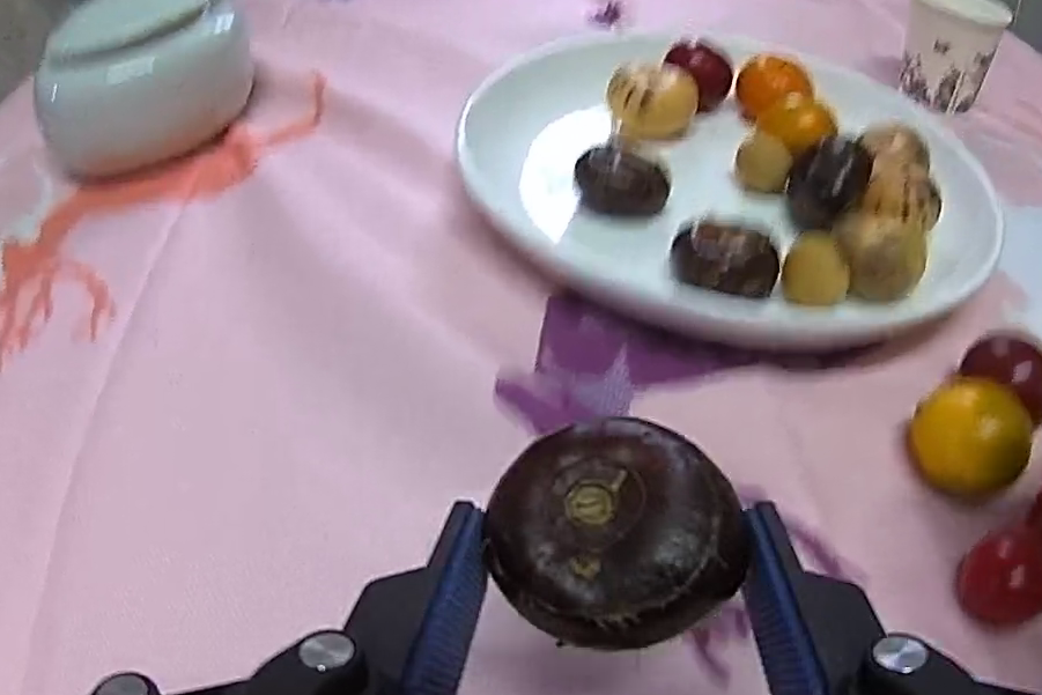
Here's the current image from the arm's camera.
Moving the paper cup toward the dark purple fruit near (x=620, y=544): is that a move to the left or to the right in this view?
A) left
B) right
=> A
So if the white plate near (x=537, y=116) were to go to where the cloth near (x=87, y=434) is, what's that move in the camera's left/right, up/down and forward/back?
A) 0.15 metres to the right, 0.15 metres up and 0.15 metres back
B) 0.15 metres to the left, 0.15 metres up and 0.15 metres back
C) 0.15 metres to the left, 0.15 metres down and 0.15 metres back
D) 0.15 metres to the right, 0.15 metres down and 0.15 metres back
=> C
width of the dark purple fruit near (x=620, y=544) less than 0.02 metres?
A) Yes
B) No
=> B
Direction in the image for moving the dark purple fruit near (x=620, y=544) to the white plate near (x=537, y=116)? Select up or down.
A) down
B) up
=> B
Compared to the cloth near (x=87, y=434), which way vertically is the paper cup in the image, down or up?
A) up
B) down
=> A
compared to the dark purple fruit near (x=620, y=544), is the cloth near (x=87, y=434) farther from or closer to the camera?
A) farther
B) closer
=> A
